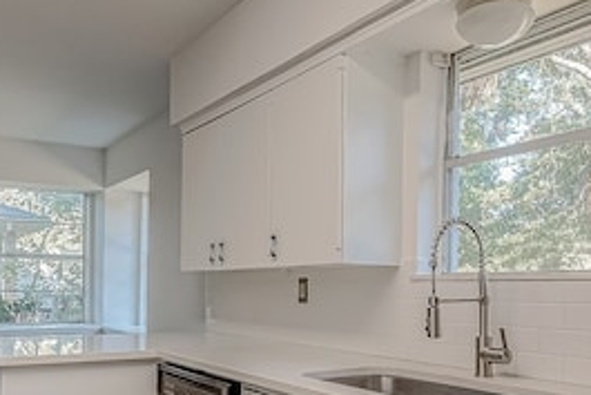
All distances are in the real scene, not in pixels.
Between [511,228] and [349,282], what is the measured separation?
2.47 ft

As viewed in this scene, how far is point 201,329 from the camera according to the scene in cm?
371

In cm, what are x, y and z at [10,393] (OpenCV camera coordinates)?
(-107, 74, 214)

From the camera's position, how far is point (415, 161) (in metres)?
2.29

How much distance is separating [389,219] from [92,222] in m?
3.90

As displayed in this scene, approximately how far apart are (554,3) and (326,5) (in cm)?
75

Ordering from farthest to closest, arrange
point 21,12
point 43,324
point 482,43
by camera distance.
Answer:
point 43,324 → point 21,12 → point 482,43

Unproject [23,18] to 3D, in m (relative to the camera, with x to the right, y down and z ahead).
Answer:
(-1.26, -0.80, 2.89)

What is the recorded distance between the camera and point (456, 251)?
220 centimetres

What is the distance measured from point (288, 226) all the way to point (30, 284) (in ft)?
11.8

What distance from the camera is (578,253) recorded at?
1804mm

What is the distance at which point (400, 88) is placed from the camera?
236 centimetres

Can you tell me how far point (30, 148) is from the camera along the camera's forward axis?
515 centimetres

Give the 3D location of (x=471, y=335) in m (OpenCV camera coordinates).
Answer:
(0.59, 0.47, 1.95)

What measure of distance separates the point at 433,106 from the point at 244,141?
2.93 ft

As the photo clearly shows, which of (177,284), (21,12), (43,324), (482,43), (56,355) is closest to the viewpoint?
(482,43)

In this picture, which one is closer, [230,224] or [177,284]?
[230,224]

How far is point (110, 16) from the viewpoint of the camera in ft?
9.46

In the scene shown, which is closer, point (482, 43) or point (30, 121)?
point (482, 43)

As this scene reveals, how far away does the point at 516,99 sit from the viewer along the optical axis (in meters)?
2.11

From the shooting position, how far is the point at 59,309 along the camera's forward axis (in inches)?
206

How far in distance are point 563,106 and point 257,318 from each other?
1867 millimetres

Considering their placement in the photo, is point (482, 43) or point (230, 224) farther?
point (230, 224)
